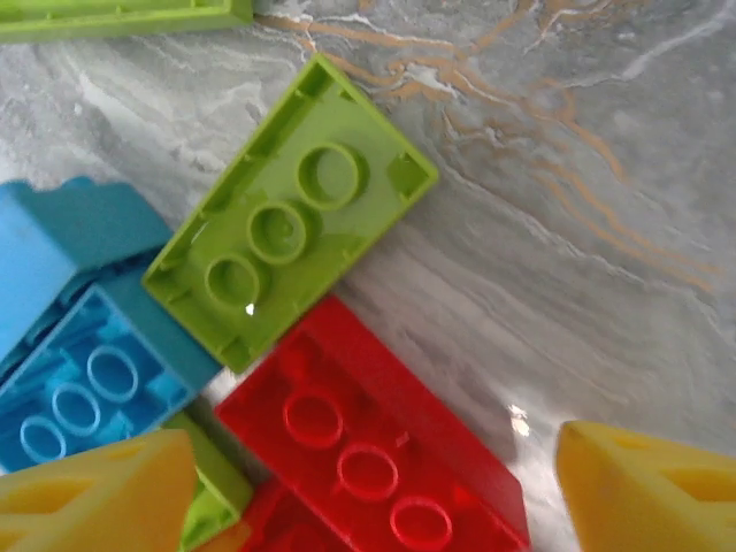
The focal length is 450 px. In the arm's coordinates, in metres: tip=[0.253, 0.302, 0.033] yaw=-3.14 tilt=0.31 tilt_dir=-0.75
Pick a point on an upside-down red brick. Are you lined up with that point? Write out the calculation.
Upside-down red brick: pixel (368, 450)
Going straight down, the gripper lands at: (374, 446)
Error right in the picture: about -0.001 m
Error up in the picture: about 0.000 m
Picture right, in the arm's axes = (cos(yaw), sin(yaw)) = (cos(-3.14), sin(-3.14)) = (-1.000, -0.002)
Picture up, in the arm's axes = (-sin(yaw), cos(yaw)) = (0.002, -1.000)
Move = error right * picture right + error up * picture up = -0.001 * (-1.000, -0.002) + 0.000 * (0.002, -1.000) = (0.001, 0.000) m
Goal = tip + move = (0.253, 0.302) + (0.001, 0.000) = (0.254, 0.302) m
Length of the move = sqrt(0.001^2 + 0.000^2) = 0.001 m
Lined up (within 0.02 m)? 0.001 < 0.02, so yes
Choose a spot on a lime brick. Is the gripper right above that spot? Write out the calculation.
Lime brick: pixel (289, 236)
Going straight down, the gripper lands at: (374, 446)
Error right in the picture: about -0.020 m
Error up in the picture: about 0.042 m
Picture right, in the arm's axes = (cos(yaw), sin(yaw)) = (cos(-3.14), sin(-3.14)) = (-1.000, -0.002)
Picture up, in the arm's axes = (-sin(yaw), cos(yaw)) = (0.002, -1.000)
Move = error right * picture right + error up * picture up = -0.020 * (-1.000, -0.002) + 0.042 * (0.002, -1.000) = (0.020, -0.042) m
Goal = tip + move = (0.253, 0.302) + (0.020, -0.042) = (0.273, 0.260) m
Length of the move = sqrt(0.020^2 + (-0.042)^2) = 0.047 m
Lined up (within 0.02 m)? 0.047 >= 0.02, so no
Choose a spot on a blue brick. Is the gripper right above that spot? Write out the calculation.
Blue brick: pixel (81, 346)
Going straight down, the gripper lands at: (374, 446)
Error right in the picture: about -0.072 m
Error up in the picture: about 0.016 m
Picture right, in the arm's axes = (cos(yaw), sin(yaw)) = (cos(-3.14), sin(-3.14)) = (-1.000, -0.002)
Picture up, in the arm's axes = (-sin(yaw), cos(yaw)) = (0.002, -1.000)
Move = error right * picture right + error up * picture up = -0.072 * (-1.000, -0.002) + 0.016 * (0.002, -1.000) = (0.072, -0.016) m
Goal = tip + move = (0.253, 0.302) + (0.072, -0.016) = (0.325, 0.286) m
Length of the move = sqrt(0.072^2 + (-0.016)^2) = 0.074 m
Lined up (within 0.02 m)? 0.074 >= 0.02, so no
